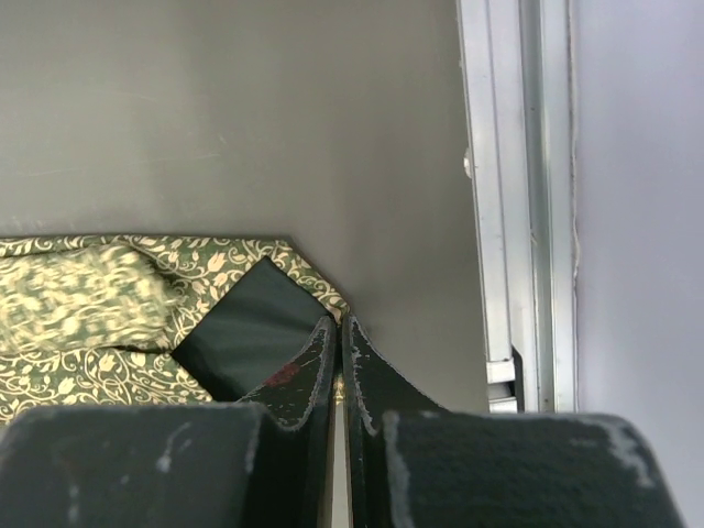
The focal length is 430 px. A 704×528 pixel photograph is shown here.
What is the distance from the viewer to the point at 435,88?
0.441 feet

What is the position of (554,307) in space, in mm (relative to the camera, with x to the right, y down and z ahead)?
(90, 18, 190)

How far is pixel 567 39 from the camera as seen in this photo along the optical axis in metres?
0.162

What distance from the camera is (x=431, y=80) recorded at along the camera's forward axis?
0.134 metres

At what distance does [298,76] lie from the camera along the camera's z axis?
0.446 feet

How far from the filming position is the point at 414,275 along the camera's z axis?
0.512 ft

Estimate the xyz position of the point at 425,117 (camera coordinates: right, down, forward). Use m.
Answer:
(0.024, -0.048, 0.138)

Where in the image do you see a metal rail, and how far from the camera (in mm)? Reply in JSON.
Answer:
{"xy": [512, 165], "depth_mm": 169}

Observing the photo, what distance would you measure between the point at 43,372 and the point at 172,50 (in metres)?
0.121

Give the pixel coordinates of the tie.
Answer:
[111,298]

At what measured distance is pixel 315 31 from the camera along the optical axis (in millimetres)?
131

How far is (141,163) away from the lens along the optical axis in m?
0.144

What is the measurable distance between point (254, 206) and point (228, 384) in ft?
0.223

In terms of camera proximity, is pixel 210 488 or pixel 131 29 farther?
pixel 131 29

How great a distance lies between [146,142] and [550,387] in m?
0.192

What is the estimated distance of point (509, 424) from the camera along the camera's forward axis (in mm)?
34

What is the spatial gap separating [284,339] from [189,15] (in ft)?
0.360

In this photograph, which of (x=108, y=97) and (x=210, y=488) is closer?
(x=210, y=488)

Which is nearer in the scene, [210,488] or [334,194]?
[210,488]
